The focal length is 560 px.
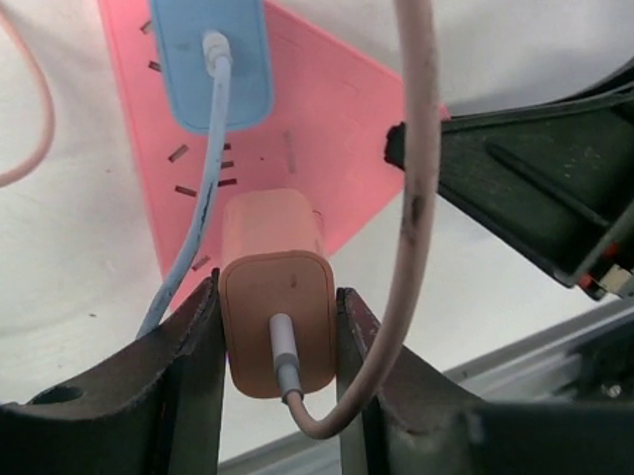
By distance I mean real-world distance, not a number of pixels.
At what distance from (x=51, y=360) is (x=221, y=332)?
0.418ft

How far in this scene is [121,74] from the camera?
0.174 meters

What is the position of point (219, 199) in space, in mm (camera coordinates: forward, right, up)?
(196, -35, 14)

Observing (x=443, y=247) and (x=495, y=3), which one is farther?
(x=443, y=247)

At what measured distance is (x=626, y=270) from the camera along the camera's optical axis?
187 millimetres

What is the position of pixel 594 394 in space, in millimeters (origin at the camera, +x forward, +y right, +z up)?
(397, 198, -112)

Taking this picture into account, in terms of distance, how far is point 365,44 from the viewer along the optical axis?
0.238 meters

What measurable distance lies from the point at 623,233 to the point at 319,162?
0.106 meters

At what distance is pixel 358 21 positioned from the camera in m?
0.233

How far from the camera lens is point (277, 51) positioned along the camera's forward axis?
182 millimetres

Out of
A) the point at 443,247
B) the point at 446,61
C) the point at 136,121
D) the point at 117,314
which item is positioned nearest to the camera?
the point at 136,121

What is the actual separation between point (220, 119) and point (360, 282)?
0.506 ft

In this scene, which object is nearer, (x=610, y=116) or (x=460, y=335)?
(x=610, y=116)

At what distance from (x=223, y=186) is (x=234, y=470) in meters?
0.165

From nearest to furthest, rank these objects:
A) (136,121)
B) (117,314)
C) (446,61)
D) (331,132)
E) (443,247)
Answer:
1. (136,121)
2. (331,132)
3. (117,314)
4. (446,61)
5. (443,247)

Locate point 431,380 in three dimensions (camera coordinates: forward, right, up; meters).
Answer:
(0.086, 0.018, -0.022)

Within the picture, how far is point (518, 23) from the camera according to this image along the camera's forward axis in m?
0.270

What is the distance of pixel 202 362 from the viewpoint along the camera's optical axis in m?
0.109

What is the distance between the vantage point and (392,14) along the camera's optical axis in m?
0.239

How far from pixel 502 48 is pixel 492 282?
13.1cm

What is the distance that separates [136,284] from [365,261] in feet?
0.361

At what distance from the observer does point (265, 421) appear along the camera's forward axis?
0.285 m
